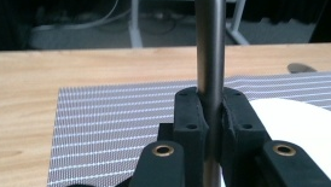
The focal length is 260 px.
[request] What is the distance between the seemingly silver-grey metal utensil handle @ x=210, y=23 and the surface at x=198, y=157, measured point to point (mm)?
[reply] ~42 mm
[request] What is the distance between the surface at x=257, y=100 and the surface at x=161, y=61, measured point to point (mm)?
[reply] ~148 mm
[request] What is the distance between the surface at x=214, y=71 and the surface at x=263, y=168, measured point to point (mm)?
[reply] ~35 mm
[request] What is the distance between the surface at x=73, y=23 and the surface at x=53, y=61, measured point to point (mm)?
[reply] ~1592 mm
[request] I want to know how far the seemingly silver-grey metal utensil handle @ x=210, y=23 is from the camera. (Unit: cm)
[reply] Somewhere near 8.3 cm.
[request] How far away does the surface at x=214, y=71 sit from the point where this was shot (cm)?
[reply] 8.9 cm, roughly.
